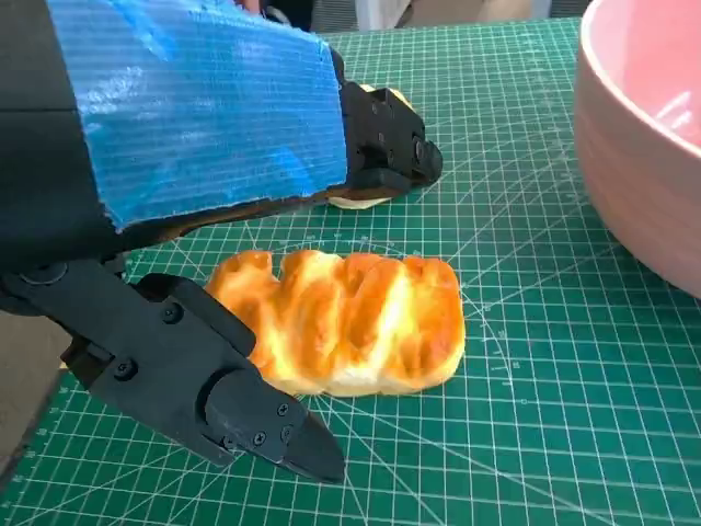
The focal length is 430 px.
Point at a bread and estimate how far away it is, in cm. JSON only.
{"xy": [341, 321], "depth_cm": 16.3}
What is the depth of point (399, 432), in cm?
17.6
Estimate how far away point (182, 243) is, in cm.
25.6
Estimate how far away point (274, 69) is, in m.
0.071
